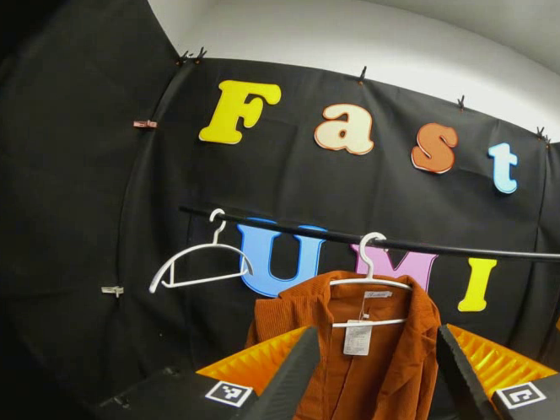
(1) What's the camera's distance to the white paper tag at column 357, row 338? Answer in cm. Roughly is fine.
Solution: ~44 cm
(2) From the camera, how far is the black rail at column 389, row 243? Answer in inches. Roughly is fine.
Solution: ~16 in
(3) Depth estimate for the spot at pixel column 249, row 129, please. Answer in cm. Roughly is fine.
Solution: ~104 cm
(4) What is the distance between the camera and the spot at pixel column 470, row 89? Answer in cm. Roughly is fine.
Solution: ~135 cm
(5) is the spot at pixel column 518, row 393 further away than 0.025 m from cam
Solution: Yes
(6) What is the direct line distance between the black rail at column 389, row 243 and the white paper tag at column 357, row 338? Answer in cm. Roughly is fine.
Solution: ~22 cm
